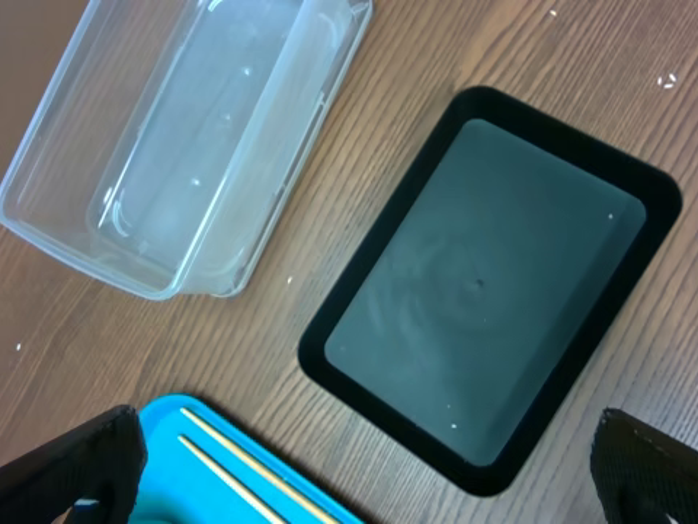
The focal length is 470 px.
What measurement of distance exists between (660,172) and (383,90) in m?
0.24

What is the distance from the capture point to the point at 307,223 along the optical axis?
1.410ft

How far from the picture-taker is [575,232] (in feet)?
1.22

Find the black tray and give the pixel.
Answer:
(487, 291)

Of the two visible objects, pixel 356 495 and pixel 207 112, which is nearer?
pixel 356 495

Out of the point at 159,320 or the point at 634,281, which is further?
the point at 159,320

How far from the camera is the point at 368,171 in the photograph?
1.386 feet

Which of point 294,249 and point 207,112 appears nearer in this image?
point 294,249

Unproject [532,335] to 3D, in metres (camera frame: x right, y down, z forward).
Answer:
(0.146, 0.058, 0.369)

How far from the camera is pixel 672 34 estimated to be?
37.4 centimetres

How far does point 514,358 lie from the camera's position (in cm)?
37.0

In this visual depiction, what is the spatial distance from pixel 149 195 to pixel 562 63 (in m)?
0.40

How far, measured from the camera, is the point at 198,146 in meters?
0.46

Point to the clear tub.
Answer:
(181,146)

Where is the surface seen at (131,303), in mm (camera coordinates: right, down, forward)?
(-210, 40, 463)

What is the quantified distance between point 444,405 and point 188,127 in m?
0.35

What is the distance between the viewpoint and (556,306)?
36.7cm

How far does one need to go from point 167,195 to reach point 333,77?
19.6cm

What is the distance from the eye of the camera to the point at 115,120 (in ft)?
1.52
